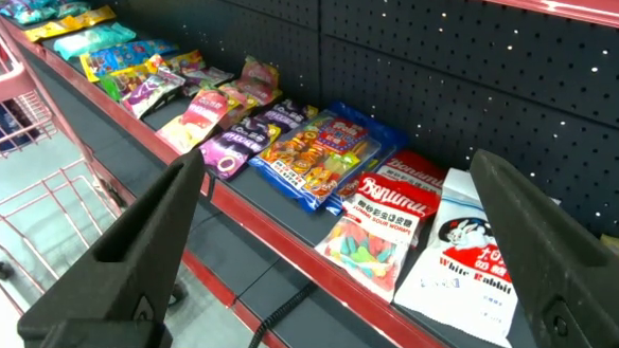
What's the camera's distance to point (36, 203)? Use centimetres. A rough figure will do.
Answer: 127 cm
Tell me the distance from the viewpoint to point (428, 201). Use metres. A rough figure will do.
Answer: 0.52 m
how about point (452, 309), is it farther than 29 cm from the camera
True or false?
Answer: true
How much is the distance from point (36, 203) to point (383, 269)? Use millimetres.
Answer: 1355 mm
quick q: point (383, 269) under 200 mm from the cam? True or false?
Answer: false
